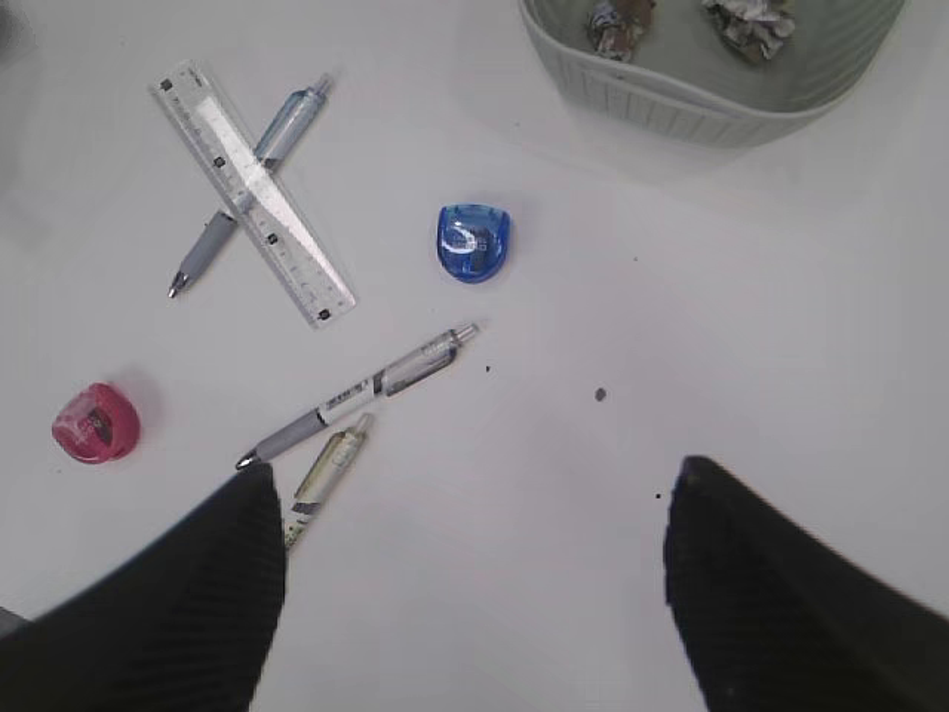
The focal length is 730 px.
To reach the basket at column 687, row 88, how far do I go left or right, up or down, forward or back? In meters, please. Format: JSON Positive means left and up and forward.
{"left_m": -0.09, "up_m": 0.04, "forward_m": 0.19}
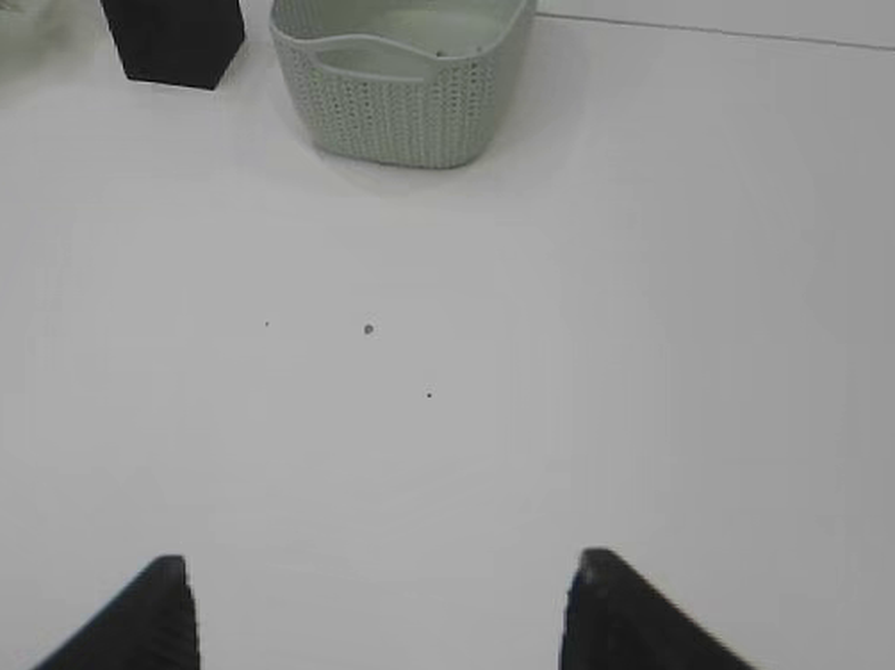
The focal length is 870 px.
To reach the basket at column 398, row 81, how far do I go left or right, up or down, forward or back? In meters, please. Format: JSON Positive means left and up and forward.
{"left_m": -0.02, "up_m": 0.03, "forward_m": 0.44}
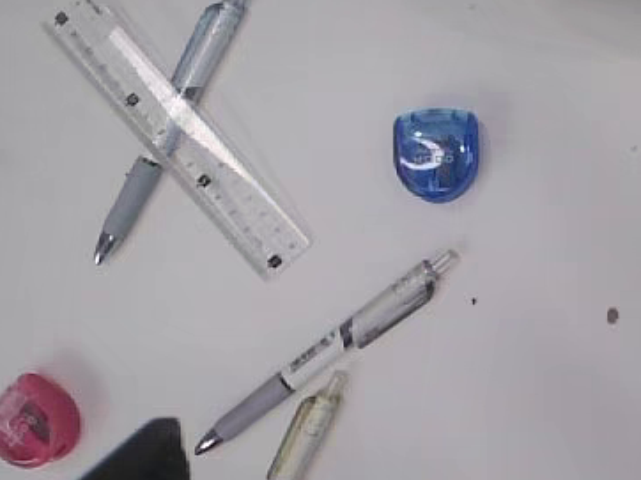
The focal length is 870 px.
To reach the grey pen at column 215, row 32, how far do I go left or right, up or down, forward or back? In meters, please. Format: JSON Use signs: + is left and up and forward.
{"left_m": 0.09, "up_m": 0.00, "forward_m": 0.31}
